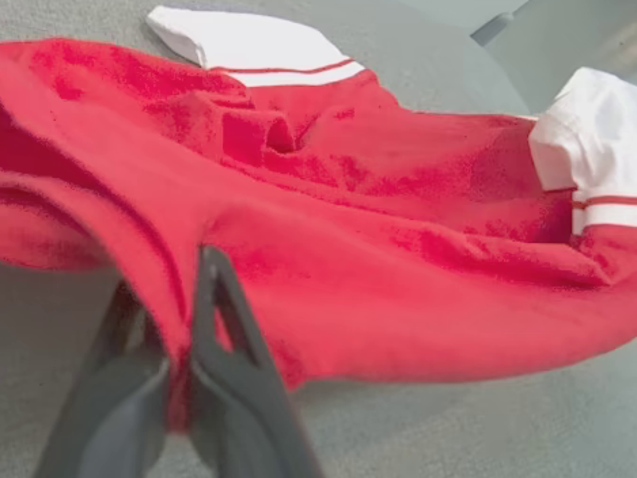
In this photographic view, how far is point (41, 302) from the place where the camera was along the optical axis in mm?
212

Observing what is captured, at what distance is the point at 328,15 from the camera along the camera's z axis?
1.597 ft

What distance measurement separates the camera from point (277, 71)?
36.6cm

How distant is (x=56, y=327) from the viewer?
214 millimetres

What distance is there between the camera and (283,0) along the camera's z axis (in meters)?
0.445

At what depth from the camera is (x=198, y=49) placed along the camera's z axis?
32.6 centimetres

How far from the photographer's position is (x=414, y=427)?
34.8 cm

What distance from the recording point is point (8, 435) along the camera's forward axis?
0.619ft

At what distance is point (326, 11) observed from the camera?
1.610 feet
